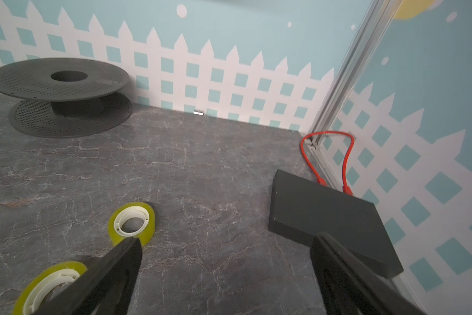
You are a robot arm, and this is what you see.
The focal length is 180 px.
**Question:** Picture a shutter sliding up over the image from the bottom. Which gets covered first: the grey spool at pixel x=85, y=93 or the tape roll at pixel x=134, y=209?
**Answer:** The tape roll

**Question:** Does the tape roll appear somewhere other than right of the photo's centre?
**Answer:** Yes

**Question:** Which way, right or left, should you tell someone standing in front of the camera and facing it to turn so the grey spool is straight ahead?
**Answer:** Right

